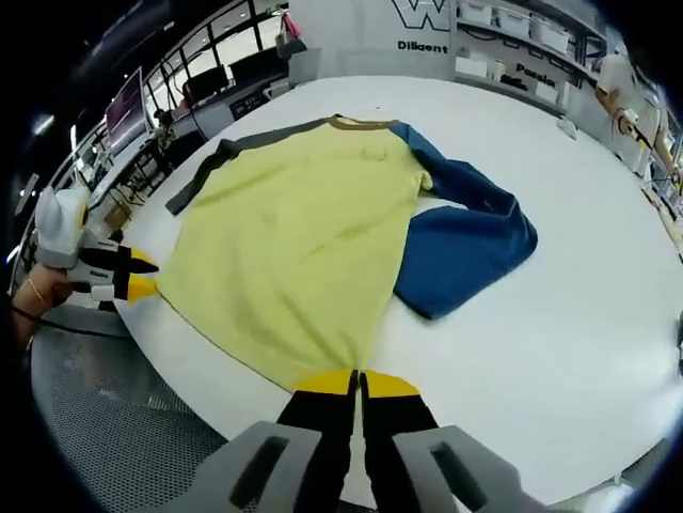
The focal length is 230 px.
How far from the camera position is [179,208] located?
288mm

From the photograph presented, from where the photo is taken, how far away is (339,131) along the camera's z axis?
33.5 centimetres

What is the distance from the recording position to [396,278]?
0.173m

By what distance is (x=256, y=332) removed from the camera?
161 mm

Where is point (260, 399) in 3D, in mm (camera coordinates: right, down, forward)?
(-68, 95, 134)

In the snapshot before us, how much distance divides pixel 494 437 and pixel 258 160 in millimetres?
442

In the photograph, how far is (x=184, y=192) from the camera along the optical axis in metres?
0.319

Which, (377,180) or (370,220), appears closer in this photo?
(370,220)

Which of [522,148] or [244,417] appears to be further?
[522,148]

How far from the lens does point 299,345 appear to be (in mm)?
152

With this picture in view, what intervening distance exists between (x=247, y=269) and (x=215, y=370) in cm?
9.8

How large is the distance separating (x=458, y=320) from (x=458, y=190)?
0.138 meters

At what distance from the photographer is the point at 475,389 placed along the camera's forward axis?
0.122 metres

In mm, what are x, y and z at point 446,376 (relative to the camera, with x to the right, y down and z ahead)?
(62, 73, 131)

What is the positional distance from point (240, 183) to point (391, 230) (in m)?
0.232

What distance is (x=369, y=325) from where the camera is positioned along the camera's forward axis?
153 millimetres

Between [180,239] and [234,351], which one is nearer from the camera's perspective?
[234,351]

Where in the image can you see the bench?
(598, 289)
